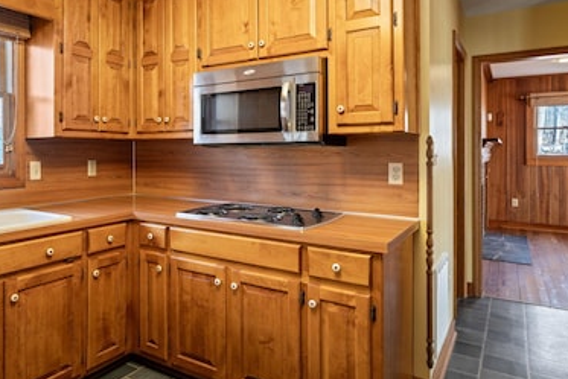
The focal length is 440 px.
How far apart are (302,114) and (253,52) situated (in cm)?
49

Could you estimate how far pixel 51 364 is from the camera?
2.03 m

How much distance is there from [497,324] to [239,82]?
8.42ft

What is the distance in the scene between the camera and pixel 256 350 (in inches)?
84.4

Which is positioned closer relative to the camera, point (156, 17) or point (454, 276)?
point (156, 17)

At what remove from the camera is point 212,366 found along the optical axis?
2.27 metres

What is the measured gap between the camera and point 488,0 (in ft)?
11.6

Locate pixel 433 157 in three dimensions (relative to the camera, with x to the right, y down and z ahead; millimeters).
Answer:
(757, -180, 2471)

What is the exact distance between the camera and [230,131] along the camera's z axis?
247 centimetres

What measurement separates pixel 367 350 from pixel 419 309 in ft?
2.08

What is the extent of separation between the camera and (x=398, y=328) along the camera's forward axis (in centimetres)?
211

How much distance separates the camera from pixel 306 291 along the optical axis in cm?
200

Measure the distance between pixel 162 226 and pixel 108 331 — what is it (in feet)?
2.11

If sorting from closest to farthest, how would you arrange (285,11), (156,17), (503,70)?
(285,11) → (156,17) → (503,70)

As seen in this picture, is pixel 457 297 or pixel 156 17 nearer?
pixel 156 17

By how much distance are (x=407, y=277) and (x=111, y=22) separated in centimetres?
228

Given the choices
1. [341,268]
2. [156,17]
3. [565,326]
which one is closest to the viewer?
[341,268]

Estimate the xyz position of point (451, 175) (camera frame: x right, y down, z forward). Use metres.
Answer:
(1.12, -0.11, 3.28)

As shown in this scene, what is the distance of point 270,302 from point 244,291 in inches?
5.6

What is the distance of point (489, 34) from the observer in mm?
3857

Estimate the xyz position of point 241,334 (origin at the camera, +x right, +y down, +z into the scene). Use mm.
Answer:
(-221, 684, 2173)

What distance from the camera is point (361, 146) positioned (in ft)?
8.34

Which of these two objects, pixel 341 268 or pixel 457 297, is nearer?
pixel 341 268
